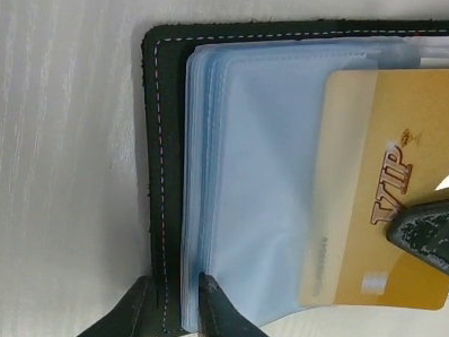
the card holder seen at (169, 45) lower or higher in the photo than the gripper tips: Higher
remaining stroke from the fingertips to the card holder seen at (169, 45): 29 mm
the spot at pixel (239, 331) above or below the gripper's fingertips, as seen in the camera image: Below
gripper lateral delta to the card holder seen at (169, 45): Left: 2 mm
